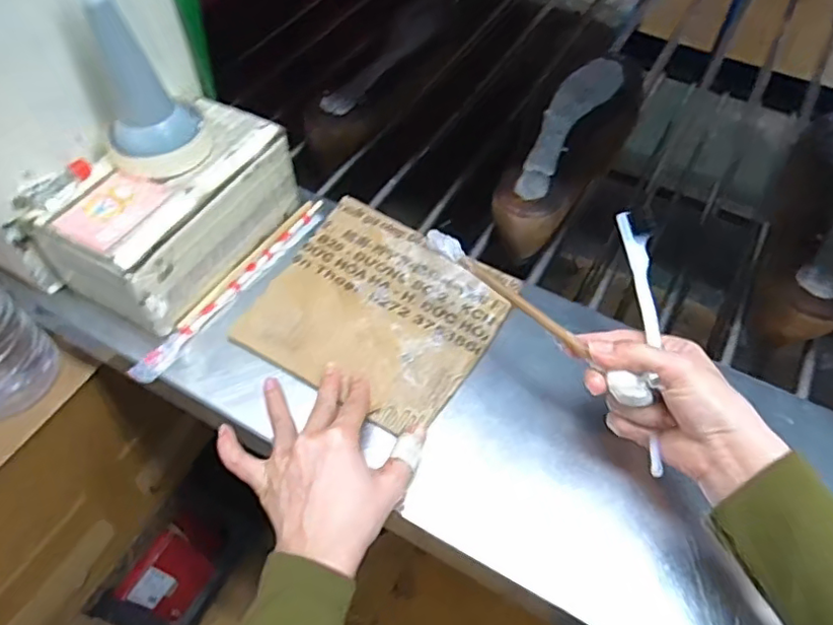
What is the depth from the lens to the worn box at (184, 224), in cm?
52.9
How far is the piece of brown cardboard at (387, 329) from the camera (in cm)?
51.5
